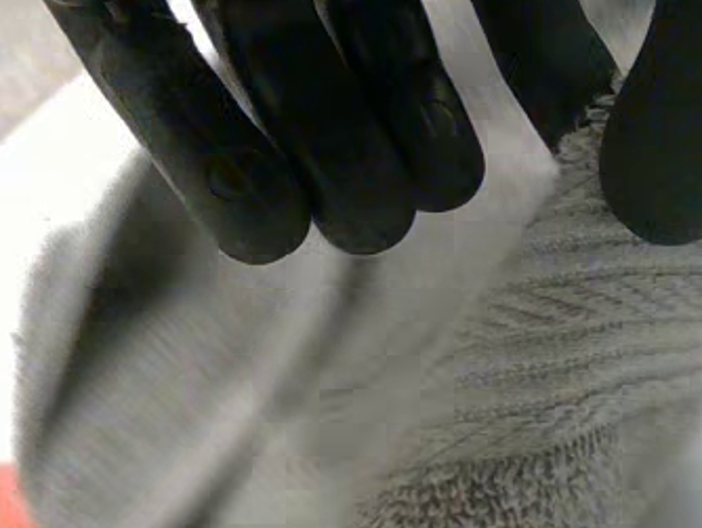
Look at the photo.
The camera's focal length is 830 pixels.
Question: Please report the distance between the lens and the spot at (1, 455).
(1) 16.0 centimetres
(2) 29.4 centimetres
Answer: 2

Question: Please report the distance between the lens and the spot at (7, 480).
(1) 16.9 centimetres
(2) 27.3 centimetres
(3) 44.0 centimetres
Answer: 2

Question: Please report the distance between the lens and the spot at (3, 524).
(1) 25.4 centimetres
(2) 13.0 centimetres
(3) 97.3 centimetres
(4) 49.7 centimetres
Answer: 1

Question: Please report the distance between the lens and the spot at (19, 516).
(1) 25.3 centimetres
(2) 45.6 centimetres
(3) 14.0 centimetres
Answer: 1

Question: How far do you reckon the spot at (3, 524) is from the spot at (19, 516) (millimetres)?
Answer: 6 millimetres.

